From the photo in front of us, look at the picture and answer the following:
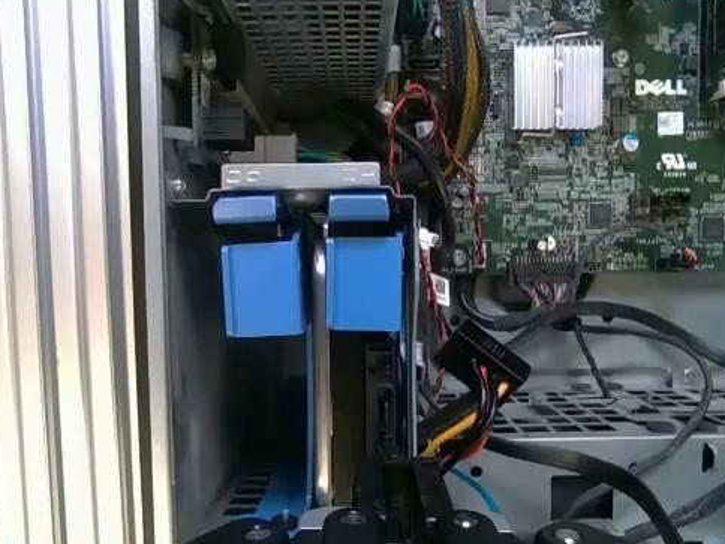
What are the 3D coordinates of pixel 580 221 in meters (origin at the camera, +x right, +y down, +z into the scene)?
(0.110, -0.026, 0.305)

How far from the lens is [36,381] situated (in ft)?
1.032

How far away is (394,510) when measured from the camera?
0.412 ft

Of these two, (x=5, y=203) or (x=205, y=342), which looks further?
(x=5, y=203)

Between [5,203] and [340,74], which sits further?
[5,203]

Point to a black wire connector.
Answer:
[483, 358]

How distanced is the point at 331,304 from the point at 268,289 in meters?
0.018

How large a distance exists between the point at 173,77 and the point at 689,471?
23.1cm

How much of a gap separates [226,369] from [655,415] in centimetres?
18.4

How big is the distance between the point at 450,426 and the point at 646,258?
0.181m

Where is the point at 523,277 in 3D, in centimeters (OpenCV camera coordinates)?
(8.0, 0.3, 29.9)

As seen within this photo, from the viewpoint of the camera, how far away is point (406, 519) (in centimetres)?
12.2

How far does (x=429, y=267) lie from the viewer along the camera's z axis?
259 mm

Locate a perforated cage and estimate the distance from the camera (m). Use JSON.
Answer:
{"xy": [650, 406], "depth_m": 0.274}

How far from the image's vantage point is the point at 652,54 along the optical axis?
305 millimetres

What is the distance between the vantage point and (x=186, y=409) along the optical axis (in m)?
0.186

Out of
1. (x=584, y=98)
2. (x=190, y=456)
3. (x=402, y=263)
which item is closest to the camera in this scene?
(x=402, y=263)

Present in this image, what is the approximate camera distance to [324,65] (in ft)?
0.782

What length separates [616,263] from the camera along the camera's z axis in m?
0.305
